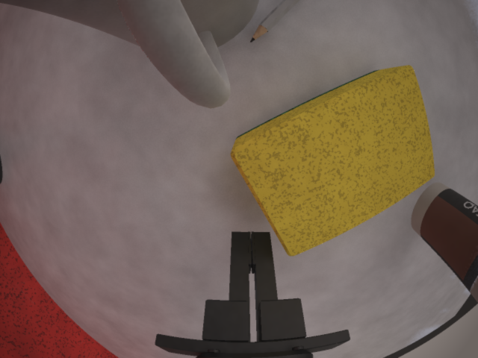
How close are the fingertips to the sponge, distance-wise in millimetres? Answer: 76 millimetres.
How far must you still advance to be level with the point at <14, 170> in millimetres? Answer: 34 millimetres.
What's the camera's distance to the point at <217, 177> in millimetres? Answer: 131 millimetres.
